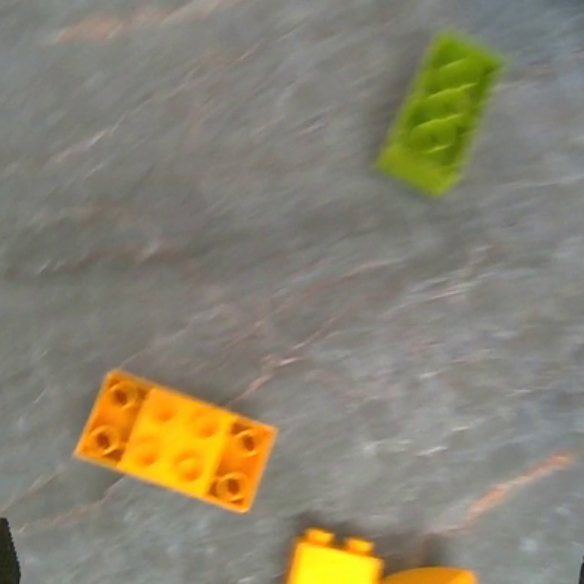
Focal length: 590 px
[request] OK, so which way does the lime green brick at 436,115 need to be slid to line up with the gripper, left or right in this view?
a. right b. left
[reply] b. left
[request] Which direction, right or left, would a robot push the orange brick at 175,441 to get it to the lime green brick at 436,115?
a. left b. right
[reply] b. right
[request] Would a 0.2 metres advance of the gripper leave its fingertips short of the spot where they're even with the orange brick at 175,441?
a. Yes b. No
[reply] b. No
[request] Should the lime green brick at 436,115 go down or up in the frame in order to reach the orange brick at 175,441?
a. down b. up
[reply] a. down
